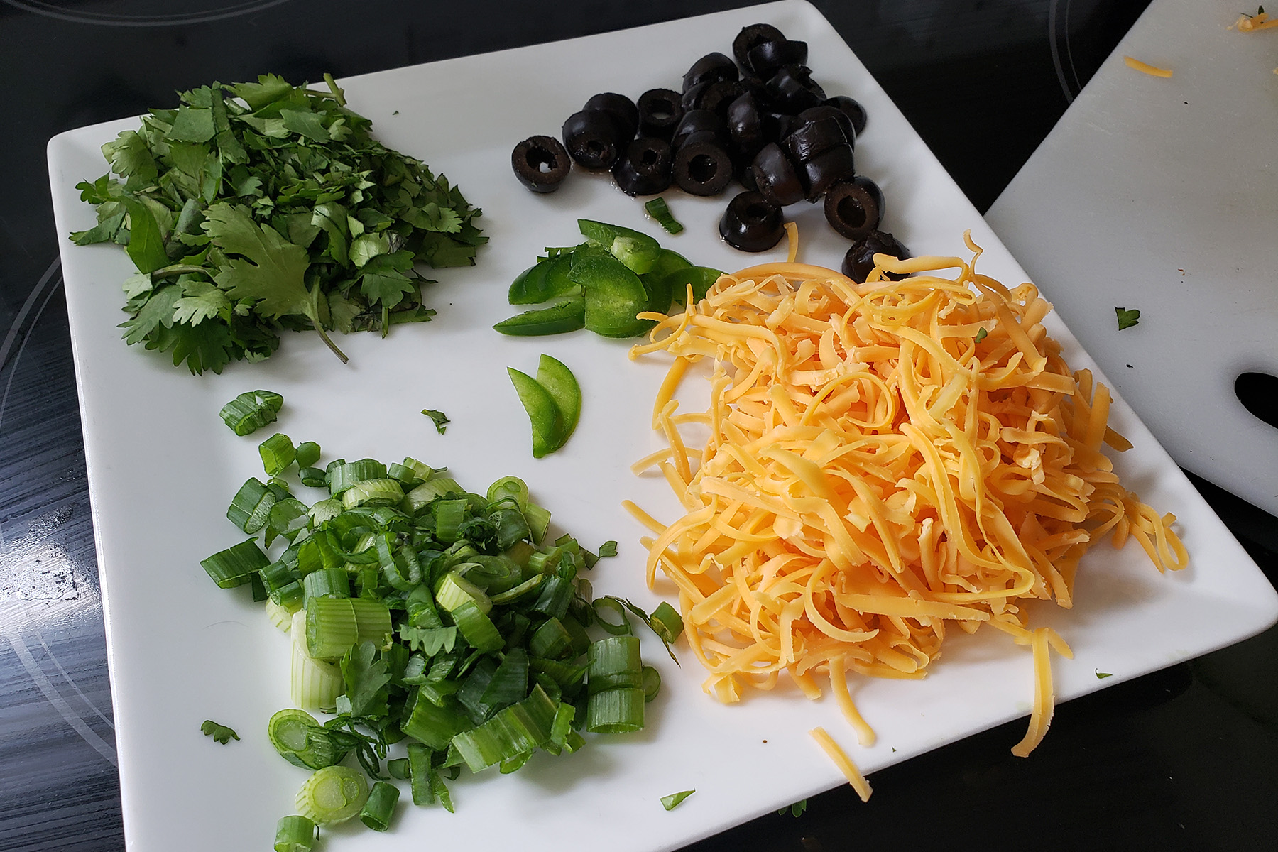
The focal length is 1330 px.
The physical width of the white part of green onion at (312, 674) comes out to 1.1 centimeters.
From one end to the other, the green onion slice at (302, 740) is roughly 1.8 centimeters.
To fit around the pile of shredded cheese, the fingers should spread 13.0 centimeters.
